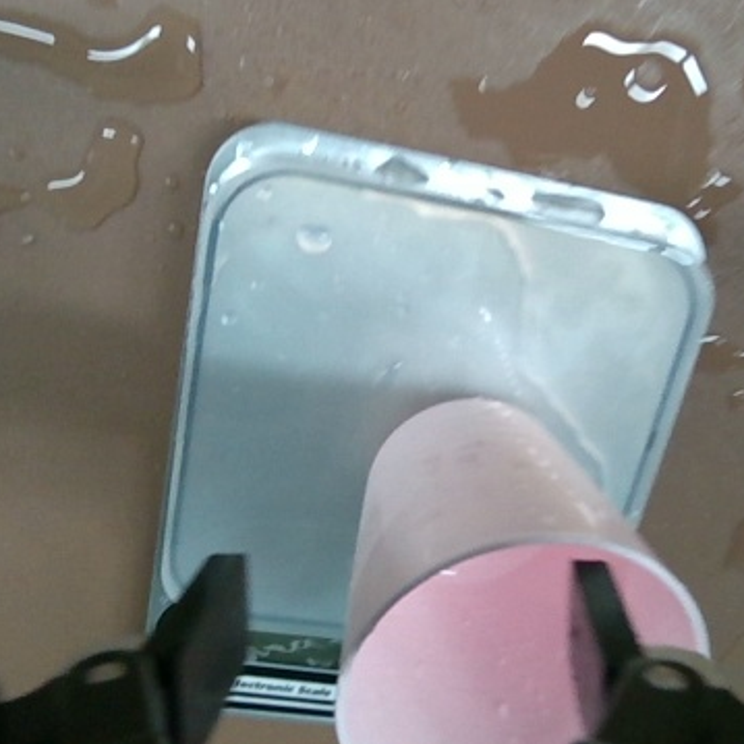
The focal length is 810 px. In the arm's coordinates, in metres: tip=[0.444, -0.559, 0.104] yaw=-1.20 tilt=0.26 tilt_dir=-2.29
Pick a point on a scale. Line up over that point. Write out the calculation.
Scale: at (411, 311)
Where the gripper would land: (407, 614)
Gap right in the image ≈ 0.007 m
Gap up in the image ≈ 0.046 m
Image right, in the arm's axes = (cos(yaw), sin(yaw)) = (cos(-1.20), sin(-1.20)) = (0.362, -0.932)
Image up, in the arm's axes = (-sin(yaw), cos(yaw)) = (0.932, 0.362)
Move = gap right · image right + gap up · image up = 0.007 · (0.362, -0.932) + 0.046 · (0.932, 0.362) = (0.045, 0.010) m
New position = tip + move = (0.444, -0.559) + (0.045, 0.010) = (0.489, -0.549) m
Length of the move = √(0.045² + 0.010²) = 0.046 m
Lined up before moving (within 0.02 m)? 0.046 ≥ 0.02, so no
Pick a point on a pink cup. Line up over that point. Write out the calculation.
Pink cup: at (504, 645)
Where the gripper would land: (407, 614)
Gap right in the image ≈ 0.022 m
Gap up in the image ≈ -0.018 m
Image right, in the arm's axes = (cos(yaw), sin(yaw)) = (cos(-1.20), sin(-1.20)) = (0.362, -0.932)
Image up, in the arm's axes = (-sin(yaw), cos(yaw)) = (0.932, 0.362)
Move = gap right · image right + gap up · image up = 0.022 · (0.362, -0.932) + (-0.018) · (0.932, 0.362) = (-0.009, -0.027) m
New position = tip + move = (0.444, -0.559) + (-0.009, -0.027) = (0.435, -0.586) m
Length of the move = √((-0.009)² + (-0.027)²) = 0.028 m
Lined up before moving (within 0.02 m)? 0.028 ≥ 0.02, so no
